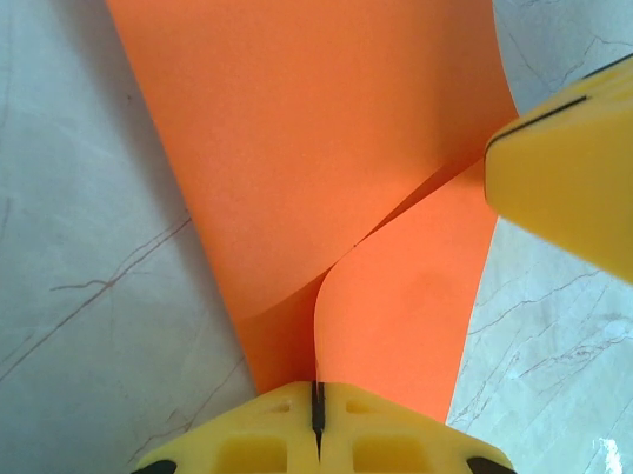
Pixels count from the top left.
The camera is separated from the paper seen at (322, 127) by 8.8 centimeters.
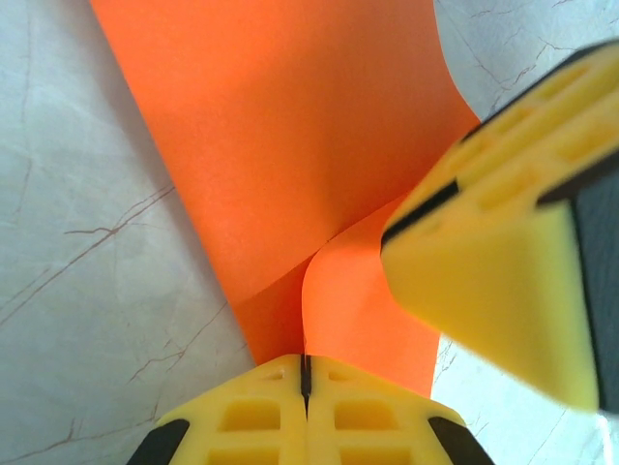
The camera is separated from the paper seen at (290, 145) by 8.9 centimeters.
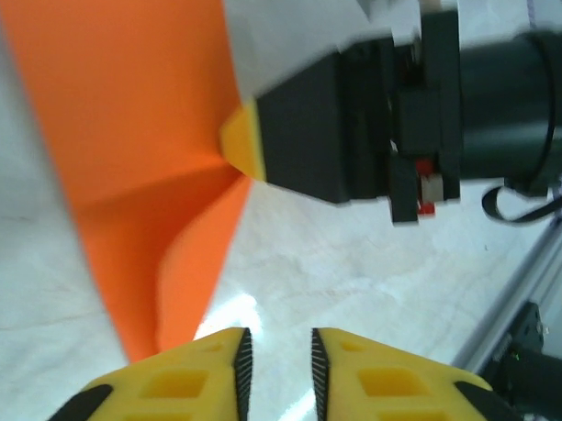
The camera is separated from the table seen at (357, 262) by 24.9 centimeters.
